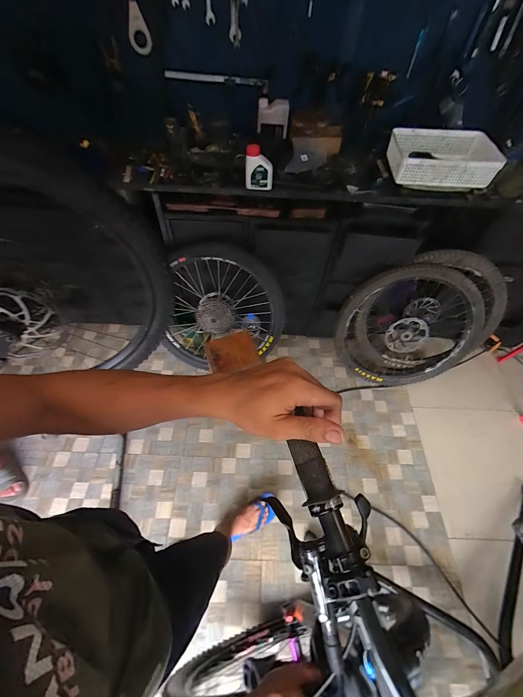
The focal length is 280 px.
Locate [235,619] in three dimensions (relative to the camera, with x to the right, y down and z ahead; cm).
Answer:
(-9.7, 99.6, 101.9)

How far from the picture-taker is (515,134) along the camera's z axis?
3.824ft

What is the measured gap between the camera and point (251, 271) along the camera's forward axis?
4.132ft

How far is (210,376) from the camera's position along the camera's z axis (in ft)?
1.076

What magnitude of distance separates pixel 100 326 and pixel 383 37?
181.9 centimetres

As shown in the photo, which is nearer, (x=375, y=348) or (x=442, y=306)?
(x=442, y=306)

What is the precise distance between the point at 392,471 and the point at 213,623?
3.145ft

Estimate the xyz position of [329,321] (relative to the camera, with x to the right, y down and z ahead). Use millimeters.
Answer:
(390, -156, 1621)

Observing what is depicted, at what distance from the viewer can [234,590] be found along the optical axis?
1.070 meters

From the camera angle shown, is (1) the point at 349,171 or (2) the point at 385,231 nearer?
(1) the point at 349,171

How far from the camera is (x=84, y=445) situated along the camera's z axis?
1326mm

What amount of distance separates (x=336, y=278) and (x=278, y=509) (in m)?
1.205

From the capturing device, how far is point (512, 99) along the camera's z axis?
1086 millimetres

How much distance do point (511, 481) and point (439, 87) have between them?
1676 mm

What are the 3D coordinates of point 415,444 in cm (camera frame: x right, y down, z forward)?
(77.1, 47.8, 141.2)

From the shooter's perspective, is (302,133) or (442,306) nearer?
(302,133)

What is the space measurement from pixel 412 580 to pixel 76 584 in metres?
1.352

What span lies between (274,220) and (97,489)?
54.42 inches

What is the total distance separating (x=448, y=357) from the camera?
4.695 ft

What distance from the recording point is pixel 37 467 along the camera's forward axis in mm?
1261

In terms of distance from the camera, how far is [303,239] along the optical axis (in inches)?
47.65
